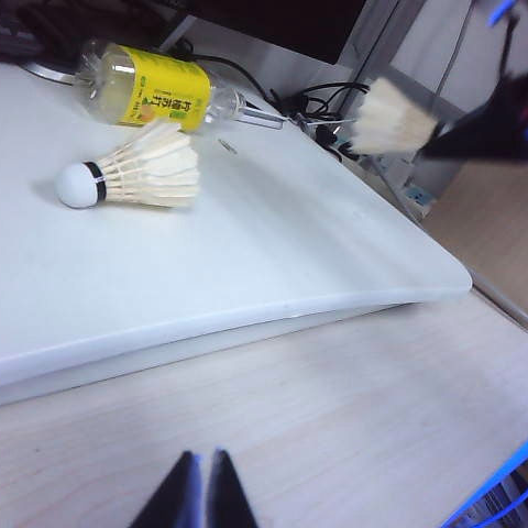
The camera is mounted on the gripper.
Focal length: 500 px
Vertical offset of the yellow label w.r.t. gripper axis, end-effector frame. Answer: 0.1 inches up
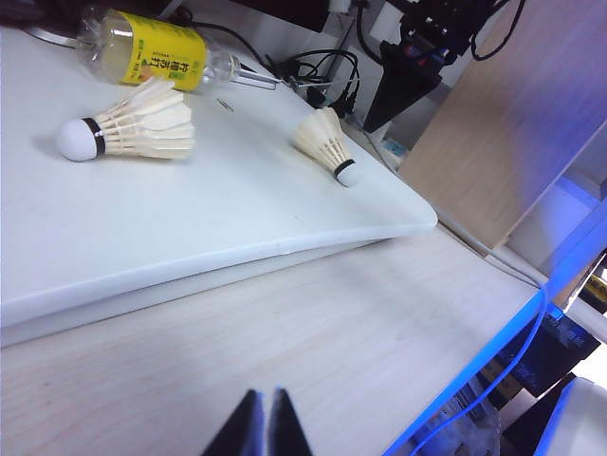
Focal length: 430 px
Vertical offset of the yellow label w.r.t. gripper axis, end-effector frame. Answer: 1.0 inches up
